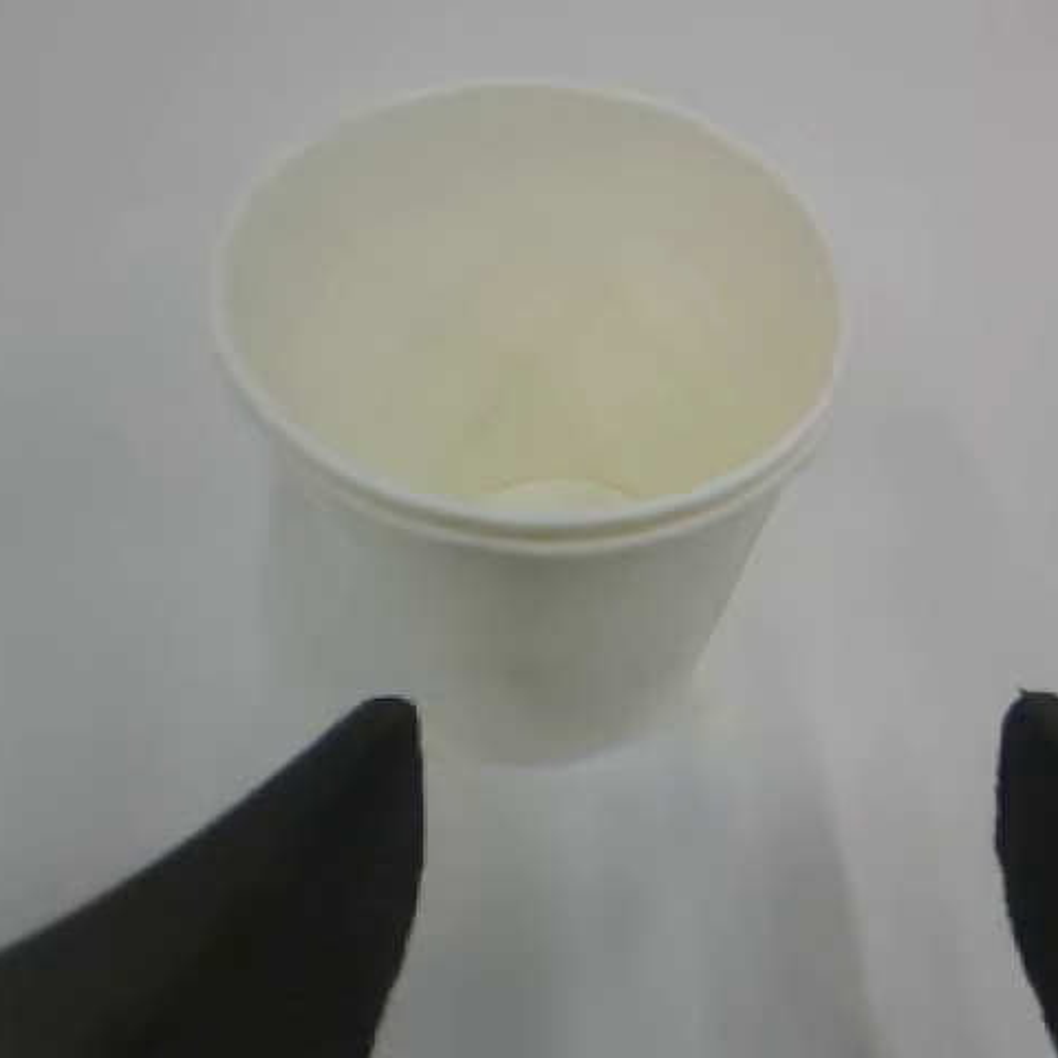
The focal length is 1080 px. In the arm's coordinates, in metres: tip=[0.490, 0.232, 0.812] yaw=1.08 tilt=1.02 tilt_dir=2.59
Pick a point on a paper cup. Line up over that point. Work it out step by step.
Paper cup: at (532, 395)
Where the gripper would land: (666, 928)
Gap right in the image ~ -0.027 m
Gap up in the image ~ 0.076 m
Image right, in the arm's axes = (cos(yaw), sin(yaw)) = (cos(1.08), sin(1.08)) = (0.471, 0.882)
Image up, in the arm's axes = (-sin(yaw), cos(yaw)) = (-0.882, 0.471)
Move = gap right * image right + gap up * image up = -0.027 * (0.471, 0.882) + 0.076 * (-0.882, 0.471) = (-0.080, 0.012) m
Target = tip + move = (0.490, 0.232) + (-0.080, 0.012) = (0.410, 0.244) m
Distance to move = sqrt((-0.080)**2 + 0.012**2) = 0.081 m
Already lined up (within 0.02 m)? 0.081 >= 0.02, so no
